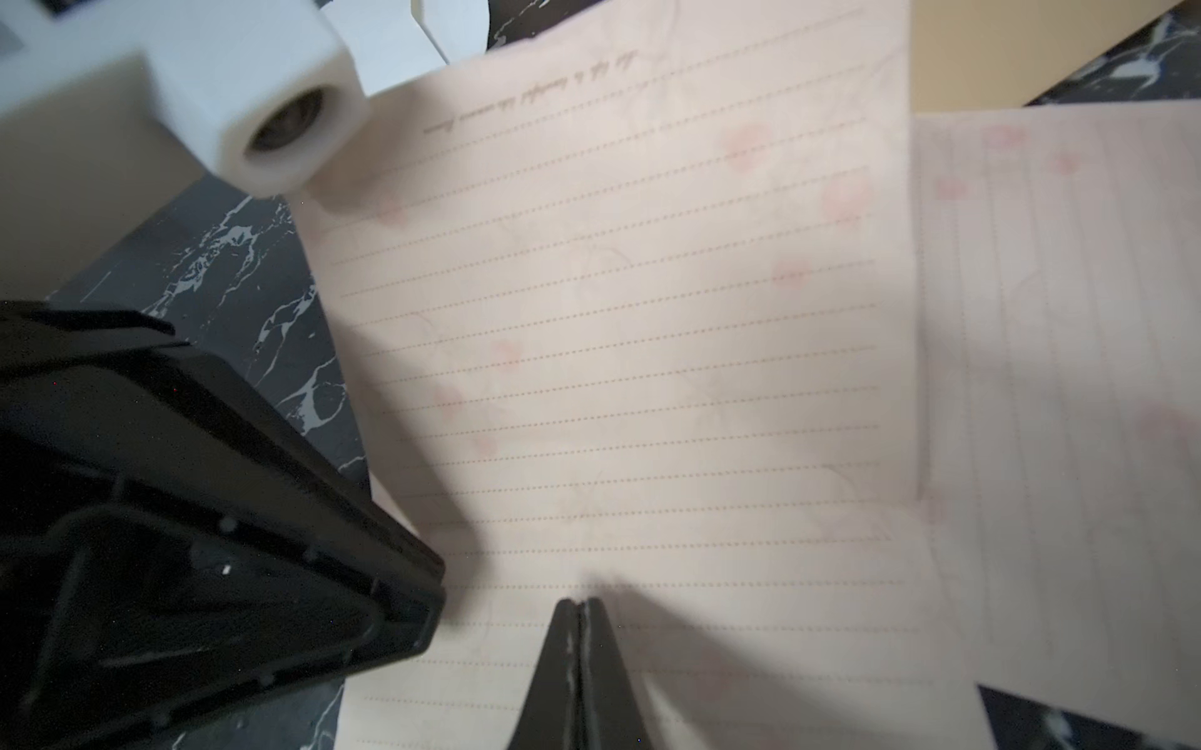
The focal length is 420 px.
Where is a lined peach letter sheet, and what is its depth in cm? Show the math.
Position in the image: (1057, 194)
Opposite edges: (1058, 107), (1058, 704)
Span in the image = 704 - 107 = 597 px
Physical span ~ 13.7 cm
Depth = focal length * physical span / span in the image = 420 * 13.7 / 597 = 9.6 cm
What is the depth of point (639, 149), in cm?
9.3
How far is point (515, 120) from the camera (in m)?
0.10
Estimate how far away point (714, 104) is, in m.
0.09
